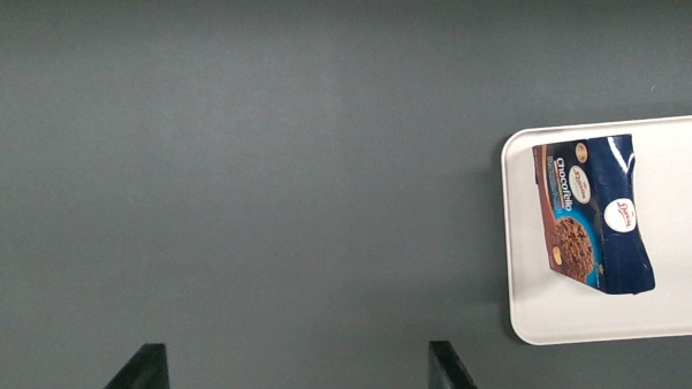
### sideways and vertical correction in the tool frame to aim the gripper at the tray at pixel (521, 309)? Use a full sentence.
The sideways and vertical offset from the gripper's axis to the tray at pixel (521, 309) is 229 mm to the right and 123 mm down.

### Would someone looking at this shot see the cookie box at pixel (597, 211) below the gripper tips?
No.

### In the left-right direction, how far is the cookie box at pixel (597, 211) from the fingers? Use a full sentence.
Seen from the wrist camera, the cookie box at pixel (597, 211) is offset from the fingertips by 230 mm to the right.

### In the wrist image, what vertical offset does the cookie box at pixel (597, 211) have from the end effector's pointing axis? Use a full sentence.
The end-effector-frame vertical offset from the gripper line to the cookie box at pixel (597, 211) comes out to 11 mm up.

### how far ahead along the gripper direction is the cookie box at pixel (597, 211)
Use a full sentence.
Counting only the direction the gripper points, the cookie box at pixel (597, 211) is ahead of the jaw tips by 195 mm.

